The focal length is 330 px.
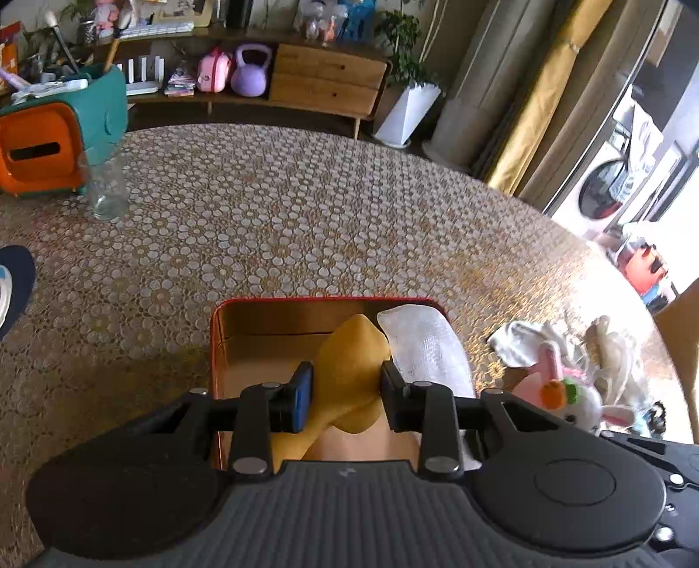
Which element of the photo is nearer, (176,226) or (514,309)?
(176,226)

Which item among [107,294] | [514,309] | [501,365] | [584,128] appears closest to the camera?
[107,294]

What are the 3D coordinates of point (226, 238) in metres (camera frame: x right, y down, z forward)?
(-0.127, -0.056, 0.332)

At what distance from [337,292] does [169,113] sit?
162.6 cm

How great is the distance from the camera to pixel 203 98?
1.219 metres

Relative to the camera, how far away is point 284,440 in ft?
0.420

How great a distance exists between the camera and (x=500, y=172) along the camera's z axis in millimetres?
1432

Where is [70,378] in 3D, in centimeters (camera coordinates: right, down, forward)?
(-23.2, 7.4, 19.6)

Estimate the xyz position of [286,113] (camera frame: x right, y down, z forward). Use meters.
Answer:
(-0.307, -0.922, 1.510)

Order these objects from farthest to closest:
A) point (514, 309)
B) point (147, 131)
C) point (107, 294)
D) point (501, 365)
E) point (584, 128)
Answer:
point (584, 128) → point (147, 131) → point (514, 309) → point (501, 365) → point (107, 294)

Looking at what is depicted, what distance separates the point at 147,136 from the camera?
419 millimetres

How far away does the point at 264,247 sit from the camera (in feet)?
1.112

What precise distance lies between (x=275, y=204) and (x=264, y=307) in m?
0.198

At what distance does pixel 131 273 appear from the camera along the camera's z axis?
0.898 feet

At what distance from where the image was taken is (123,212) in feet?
1.034

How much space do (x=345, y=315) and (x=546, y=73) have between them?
1.522 metres

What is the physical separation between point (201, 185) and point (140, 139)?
18.9cm

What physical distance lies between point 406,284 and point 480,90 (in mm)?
1464

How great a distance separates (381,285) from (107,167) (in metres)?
0.327

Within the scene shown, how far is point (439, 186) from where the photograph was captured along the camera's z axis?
51.9 centimetres

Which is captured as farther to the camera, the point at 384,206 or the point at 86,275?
the point at 384,206

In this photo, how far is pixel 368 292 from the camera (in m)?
0.338

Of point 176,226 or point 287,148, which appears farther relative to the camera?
point 287,148
